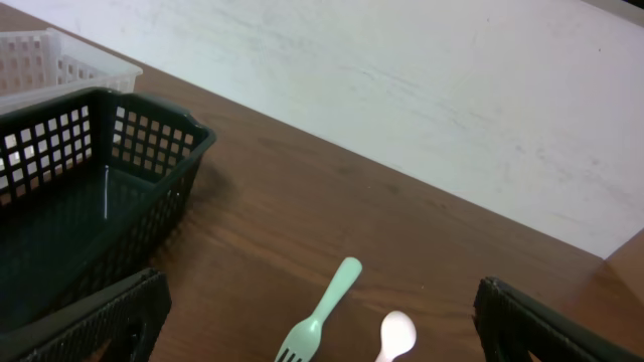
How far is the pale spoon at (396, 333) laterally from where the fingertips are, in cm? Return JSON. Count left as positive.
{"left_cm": -7.3}
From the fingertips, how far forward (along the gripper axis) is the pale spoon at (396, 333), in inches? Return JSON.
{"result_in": 5.9}
